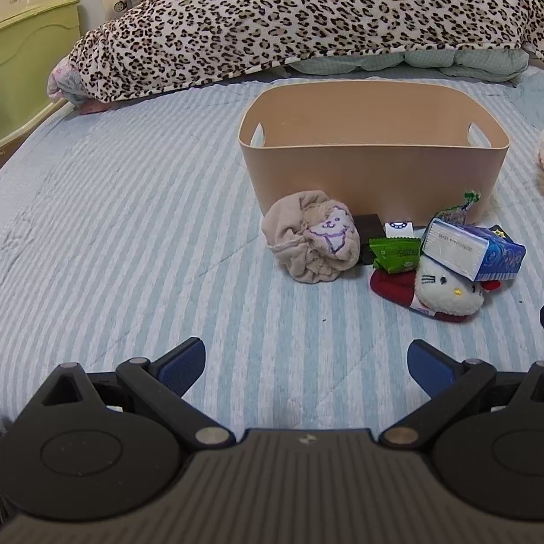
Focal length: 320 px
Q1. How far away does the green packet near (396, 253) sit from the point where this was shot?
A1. The green packet near (396, 253) sits about 27.7cm away.

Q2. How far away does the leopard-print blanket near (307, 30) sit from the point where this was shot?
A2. The leopard-print blanket near (307, 30) sits about 61.6cm away.

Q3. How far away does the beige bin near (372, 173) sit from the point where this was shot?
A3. The beige bin near (372, 173) sits about 30.0cm away.

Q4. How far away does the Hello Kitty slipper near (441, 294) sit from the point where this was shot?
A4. The Hello Kitty slipper near (441, 294) sits about 26.4cm away.

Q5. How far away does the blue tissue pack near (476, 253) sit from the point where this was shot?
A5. The blue tissue pack near (476, 253) sits about 24.0cm away.

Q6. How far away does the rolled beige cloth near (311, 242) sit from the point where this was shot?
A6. The rolled beige cloth near (311, 242) sits about 29.6cm away.

